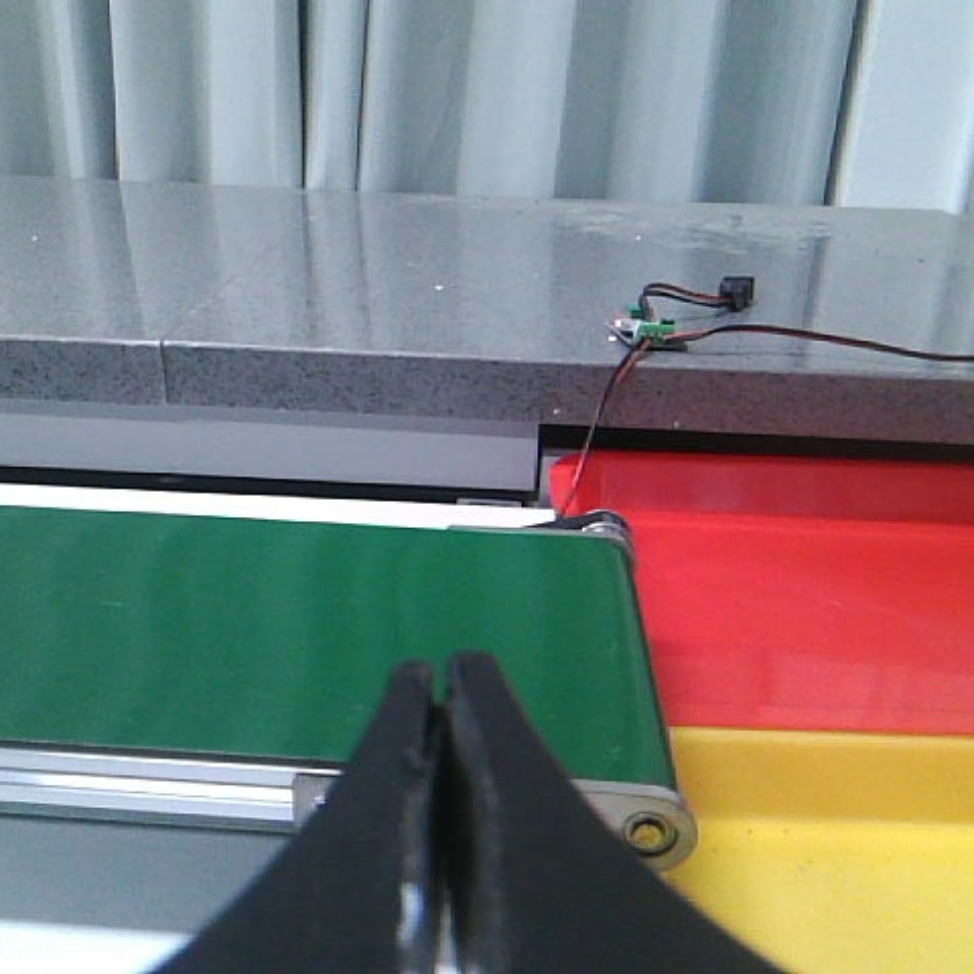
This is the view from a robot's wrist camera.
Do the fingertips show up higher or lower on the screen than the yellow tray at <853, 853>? higher
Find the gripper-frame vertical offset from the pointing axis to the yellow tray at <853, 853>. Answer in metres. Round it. down by 0.18 m
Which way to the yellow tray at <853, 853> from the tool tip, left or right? right
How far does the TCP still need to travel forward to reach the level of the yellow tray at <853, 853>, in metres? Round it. about 0.19 m
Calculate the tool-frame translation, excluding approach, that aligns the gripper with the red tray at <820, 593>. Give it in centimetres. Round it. right by 19 cm / down by 17 cm
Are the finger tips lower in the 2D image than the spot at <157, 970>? no
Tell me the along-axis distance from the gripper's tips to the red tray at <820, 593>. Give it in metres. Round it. about 0.36 m
